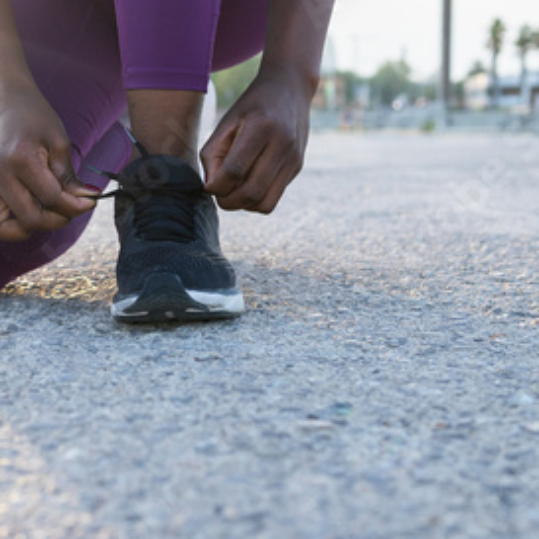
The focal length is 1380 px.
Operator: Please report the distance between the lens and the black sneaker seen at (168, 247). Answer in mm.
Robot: 1056 mm.
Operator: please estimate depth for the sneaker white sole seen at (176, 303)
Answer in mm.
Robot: 1021 mm.
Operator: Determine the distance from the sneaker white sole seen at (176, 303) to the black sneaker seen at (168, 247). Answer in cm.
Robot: 5.4 cm.
